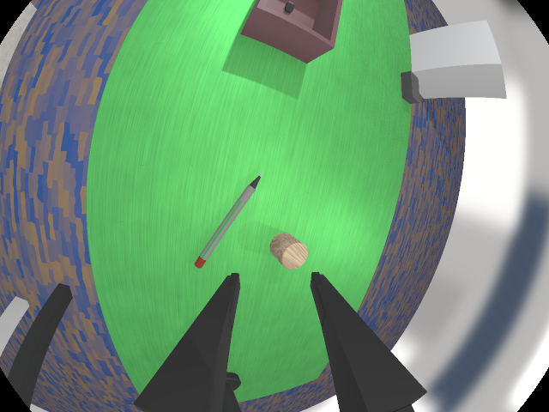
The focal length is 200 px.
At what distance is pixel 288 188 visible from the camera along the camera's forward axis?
27.5cm

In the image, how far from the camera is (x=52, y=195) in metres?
0.528

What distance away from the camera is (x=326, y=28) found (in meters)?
0.188

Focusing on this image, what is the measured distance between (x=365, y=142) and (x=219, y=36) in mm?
292

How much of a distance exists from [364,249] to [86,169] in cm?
111.3

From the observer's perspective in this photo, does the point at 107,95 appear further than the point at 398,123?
No

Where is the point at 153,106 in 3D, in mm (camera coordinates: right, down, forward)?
(-137, -114, 176)

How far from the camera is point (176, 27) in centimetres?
15.4

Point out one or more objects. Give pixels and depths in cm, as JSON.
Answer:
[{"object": "marker", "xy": [226, 222], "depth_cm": 23.7}, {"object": "bin", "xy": [292, 31], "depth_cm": 17.0}, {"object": "cylinder", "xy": [288, 251], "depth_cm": 24.9}, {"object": "plug", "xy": [289, 7], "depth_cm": 19.2}, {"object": "block", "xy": [410, 87], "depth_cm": 31.9}]

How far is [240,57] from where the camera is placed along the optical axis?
0.659 feet

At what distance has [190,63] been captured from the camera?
179 millimetres

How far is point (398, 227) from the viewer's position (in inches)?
67.47

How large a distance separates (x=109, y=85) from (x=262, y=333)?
0.460 m

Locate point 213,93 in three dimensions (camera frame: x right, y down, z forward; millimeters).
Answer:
(-73, -134, 202)

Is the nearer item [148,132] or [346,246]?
[148,132]

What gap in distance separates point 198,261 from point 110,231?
123 mm

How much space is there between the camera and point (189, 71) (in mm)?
182

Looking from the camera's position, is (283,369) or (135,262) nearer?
(135,262)
